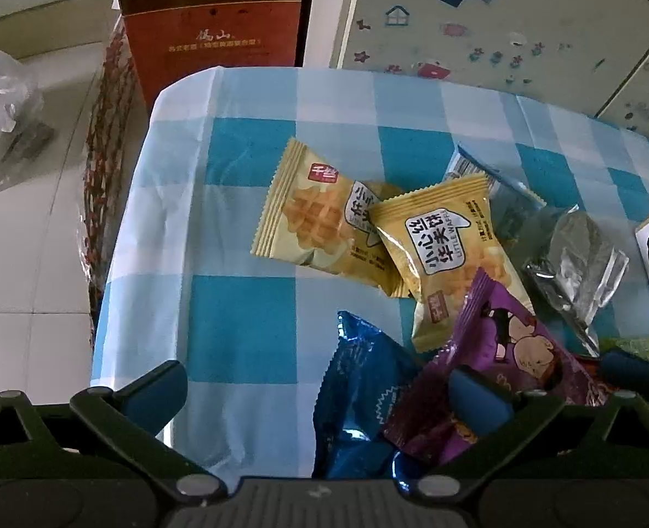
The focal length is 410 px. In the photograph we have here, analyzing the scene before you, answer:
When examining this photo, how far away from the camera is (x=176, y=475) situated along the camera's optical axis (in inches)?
2.50

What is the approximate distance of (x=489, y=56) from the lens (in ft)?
0.89

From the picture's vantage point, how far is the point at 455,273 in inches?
7.90

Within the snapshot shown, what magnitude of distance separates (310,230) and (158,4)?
1.165ft

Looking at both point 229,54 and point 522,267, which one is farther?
point 229,54

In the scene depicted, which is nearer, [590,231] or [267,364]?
[267,364]

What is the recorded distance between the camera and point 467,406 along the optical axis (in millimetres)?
119

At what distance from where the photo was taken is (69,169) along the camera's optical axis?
52.7 cm

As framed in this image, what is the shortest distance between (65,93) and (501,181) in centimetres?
72.6

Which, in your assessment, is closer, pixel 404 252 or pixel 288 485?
pixel 288 485

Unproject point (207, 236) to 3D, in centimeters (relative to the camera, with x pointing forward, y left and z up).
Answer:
(21.5, 6.3, 1.5)

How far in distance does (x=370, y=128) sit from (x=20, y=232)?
1.726 ft

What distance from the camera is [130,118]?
0.56m

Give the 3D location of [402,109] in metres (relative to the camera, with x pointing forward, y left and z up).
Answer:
(0.273, -0.055, 0.110)

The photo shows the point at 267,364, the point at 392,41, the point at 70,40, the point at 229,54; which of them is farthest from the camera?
the point at 70,40

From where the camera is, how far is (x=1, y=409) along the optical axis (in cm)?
6.9

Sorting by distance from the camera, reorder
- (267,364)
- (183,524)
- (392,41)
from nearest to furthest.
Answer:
1. (183,524)
2. (267,364)
3. (392,41)

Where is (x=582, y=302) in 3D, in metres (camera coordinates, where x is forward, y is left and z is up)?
(0.196, -0.145, -0.021)

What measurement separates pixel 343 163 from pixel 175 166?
0.338ft

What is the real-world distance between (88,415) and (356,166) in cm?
20.7

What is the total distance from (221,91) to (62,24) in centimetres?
66.3

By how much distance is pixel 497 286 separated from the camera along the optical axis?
16.6cm

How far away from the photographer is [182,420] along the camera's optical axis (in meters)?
0.17
